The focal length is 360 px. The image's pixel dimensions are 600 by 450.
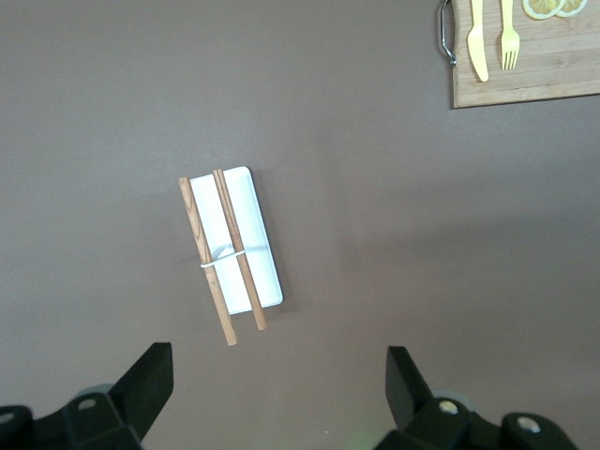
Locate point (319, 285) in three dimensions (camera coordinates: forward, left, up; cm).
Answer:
(62.7, -2.8, -9.7)

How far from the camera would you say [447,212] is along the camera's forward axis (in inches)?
23.62

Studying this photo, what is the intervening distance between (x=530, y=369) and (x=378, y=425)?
290 millimetres

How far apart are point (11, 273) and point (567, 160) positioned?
96.1 cm

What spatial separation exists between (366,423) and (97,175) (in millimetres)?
647

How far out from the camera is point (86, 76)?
22.72 inches

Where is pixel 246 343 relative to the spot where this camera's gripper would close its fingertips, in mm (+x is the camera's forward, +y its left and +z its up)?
(484, 91, -143)

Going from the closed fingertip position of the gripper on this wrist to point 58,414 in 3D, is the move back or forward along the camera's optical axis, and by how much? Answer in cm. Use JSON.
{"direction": "back", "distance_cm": 6.0}

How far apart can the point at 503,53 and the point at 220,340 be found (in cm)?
65.4

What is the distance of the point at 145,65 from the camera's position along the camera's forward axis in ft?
1.88

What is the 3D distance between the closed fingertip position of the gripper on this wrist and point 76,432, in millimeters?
86

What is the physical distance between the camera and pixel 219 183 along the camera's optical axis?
19.41 inches

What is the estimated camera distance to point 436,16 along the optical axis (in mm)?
550

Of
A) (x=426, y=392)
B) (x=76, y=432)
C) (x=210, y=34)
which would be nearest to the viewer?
(x=76, y=432)

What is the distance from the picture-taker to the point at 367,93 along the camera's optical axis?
57.2 cm

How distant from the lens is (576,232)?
0.60m

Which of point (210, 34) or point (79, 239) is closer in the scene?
point (210, 34)

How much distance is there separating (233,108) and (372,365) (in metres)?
0.50

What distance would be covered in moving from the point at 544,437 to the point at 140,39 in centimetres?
67.0

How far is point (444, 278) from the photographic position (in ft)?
2.03

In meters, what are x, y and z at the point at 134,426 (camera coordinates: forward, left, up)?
(0.119, 0.056, -0.065)

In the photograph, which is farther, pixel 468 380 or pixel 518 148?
pixel 468 380

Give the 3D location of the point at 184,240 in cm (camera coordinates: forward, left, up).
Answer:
(61.9, 20.3, -2.0)

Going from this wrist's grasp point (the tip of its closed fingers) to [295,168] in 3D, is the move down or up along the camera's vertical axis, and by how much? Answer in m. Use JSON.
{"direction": "up", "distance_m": 0.161}

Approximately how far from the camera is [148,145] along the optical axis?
0.59 meters

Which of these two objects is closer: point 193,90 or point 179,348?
point 193,90

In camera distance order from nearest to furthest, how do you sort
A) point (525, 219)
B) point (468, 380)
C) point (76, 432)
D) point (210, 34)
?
point (76, 432)
point (210, 34)
point (525, 219)
point (468, 380)
